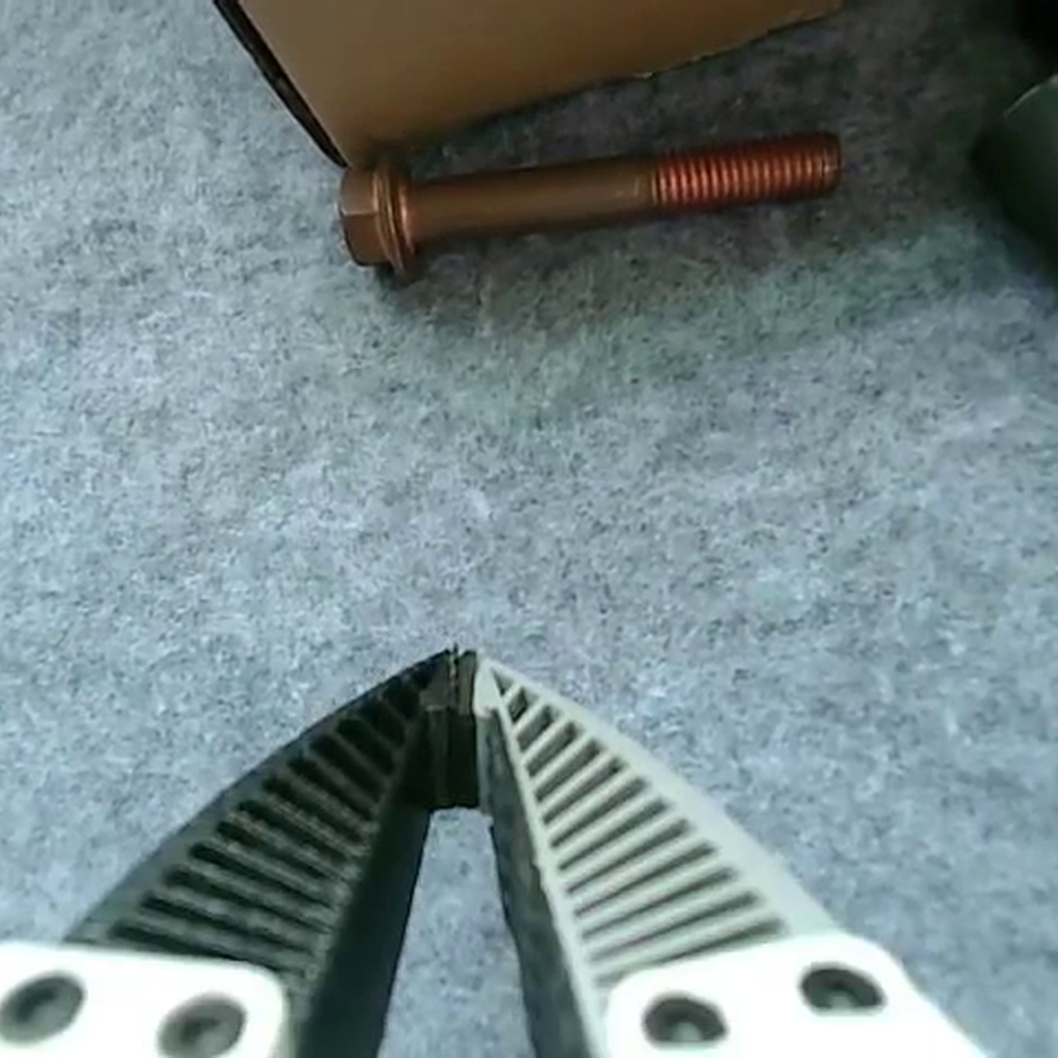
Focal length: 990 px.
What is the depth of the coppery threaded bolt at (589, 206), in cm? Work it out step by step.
Actual size: about 6.8 cm
Opposite edges: (342, 224), (831, 189)
Apparent size = sqrt((831 - 342)^2 + (224 - 189)^2) = 490 px
Distance = focal length * actual size / apparent size = 990 * 6.8 / 490 = 13.7 cm
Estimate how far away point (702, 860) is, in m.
0.092
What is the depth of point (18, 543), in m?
0.153
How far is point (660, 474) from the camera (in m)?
0.138
